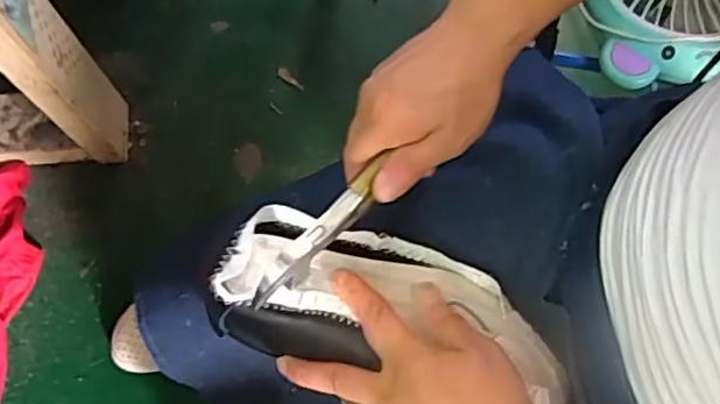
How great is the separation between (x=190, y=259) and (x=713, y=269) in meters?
0.857

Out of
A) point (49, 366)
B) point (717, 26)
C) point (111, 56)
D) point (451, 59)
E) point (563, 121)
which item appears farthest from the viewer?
point (111, 56)

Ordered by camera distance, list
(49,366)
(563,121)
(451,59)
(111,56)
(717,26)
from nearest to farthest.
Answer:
1. (451,59)
2. (563,121)
3. (717,26)
4. (49,366)
5. (111,56)

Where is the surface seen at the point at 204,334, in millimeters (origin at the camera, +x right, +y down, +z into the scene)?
(-119, 102, 507)

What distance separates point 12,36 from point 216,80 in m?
0.419

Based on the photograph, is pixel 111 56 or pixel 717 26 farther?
pixel 111 56

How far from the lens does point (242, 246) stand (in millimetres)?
439

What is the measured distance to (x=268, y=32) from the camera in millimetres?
1139

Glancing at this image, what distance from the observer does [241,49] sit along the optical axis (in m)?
1.118

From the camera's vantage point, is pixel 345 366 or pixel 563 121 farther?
pixel 563 121

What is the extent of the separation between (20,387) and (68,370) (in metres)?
0.070

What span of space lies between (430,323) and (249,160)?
2.312 ft

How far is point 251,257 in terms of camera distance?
1.431ft

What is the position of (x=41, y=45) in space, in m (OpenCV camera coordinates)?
(-0.365, -0.178, 0.771)

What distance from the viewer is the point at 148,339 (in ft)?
1.665

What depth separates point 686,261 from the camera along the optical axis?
0.311 m

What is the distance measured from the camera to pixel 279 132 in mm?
1083

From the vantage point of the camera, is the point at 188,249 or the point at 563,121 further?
the point at 188,249

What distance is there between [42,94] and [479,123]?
0.615 m

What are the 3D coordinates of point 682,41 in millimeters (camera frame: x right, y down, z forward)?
(352, -176, 720)

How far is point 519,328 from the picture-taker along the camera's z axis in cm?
45.0

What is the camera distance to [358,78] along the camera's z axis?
1125mm

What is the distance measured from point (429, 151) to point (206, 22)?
33.35 inches
